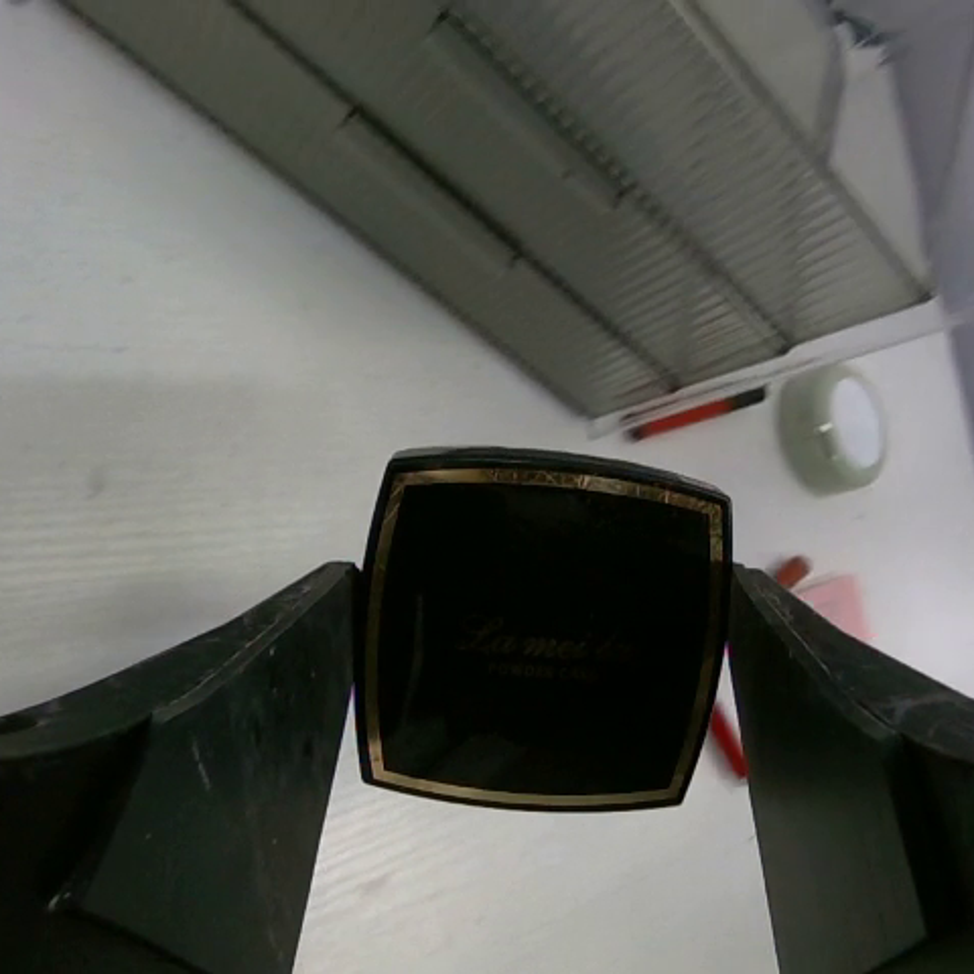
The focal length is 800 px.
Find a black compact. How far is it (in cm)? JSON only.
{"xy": [538, 664], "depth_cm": 14.3}
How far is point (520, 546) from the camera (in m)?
0.140
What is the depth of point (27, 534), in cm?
21.7
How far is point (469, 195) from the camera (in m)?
0.255
